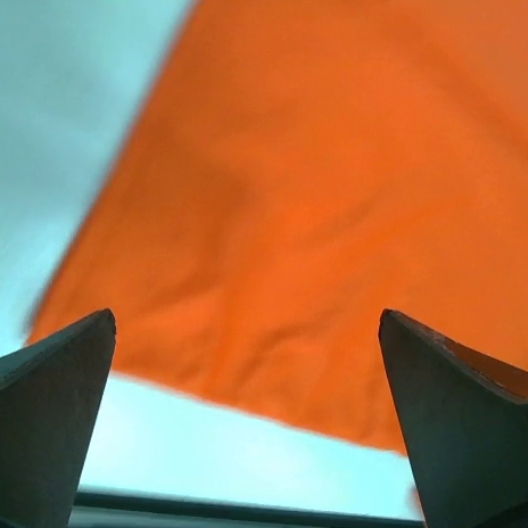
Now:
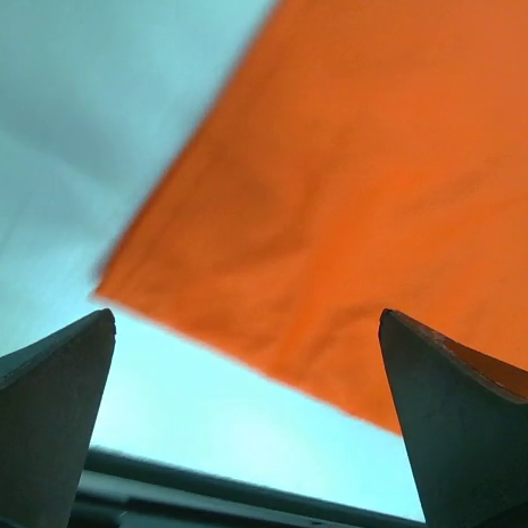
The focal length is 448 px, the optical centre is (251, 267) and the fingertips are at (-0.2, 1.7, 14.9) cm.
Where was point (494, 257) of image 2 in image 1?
[401, 271]
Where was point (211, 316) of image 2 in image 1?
[138, 353]
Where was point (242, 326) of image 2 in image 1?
[170, 358]
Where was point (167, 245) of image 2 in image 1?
[88, 295]
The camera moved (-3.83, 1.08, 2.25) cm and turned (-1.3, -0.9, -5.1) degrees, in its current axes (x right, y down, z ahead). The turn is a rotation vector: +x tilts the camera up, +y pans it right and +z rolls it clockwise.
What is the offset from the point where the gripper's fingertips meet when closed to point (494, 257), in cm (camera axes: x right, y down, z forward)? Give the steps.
Match in image 1: (401, 271)
Lens distortion: small
Without the rotation = (401, 271) rotated by (1.3, 0.9, 5.1) degrees = (408, 275)
Shift in x = 408 − 494 = -86 px
Pixels from centre = 408 − 251 = 157 px
Depth = (focal length × move right − pixels from centre × move ahead) / shift = (448 × (-3.83) − 157 × 2.25) / (-86) = (-1715.84 − 353.25) / (-86) = -2069.09 / (-86) = 24.1 cm
Right of the camera = (x − centre x) × depth / focal length = (494 − 251) × 24.1 / 448 = 13.1 cm
Down from the camera = (y − centre y) × depth / focal length = (257 − 267) × 24.1 / 448 = -0.5 cm
From the fingertips = (right, down, depth) − fingertips = (13.1, -0.5, 24.1) − (-0.2, 1.7, 14.9) = (13.3, -2.2, 9.2) cm
Would the fingertips close on that exact spot? no
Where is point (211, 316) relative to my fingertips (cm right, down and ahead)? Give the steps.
Match in image 1: (138, 353)
Lens distortion: small
Without the rotation = (138, 353) rotated by (1.3, 0.9, 5.1) degrees = (139, 332)
Shift in x = 139 − 211 = -72 px
Pixels from centre = 139 − 251 = -112 px
Depth = (focal length × move right − pixels from centre × move ahead) / shift = (448 × (-3.83) − (-112) × 2.25) / (-72) = (-1715.84 − (-252)) / (-72) = -1463.84 / (-72) = 20.3 cm
Right of the camera = (x − centre x) × depth / focal length = (211 − 251) × 20.3 / 448 = -1.8 cm
Down from the camera = (y − centre y) × depth / focal length = (316 − 267) × 20.3 / 448 = 2.2 cm
From the fingertips = (right, down, depth) − fingertips = (-1.8, 2.2, 20.3) − (-0.2, 1.7, 14.9) = (-1.6, 0.5, 5.4) cm
Would the fingertips close on that exact spot? no
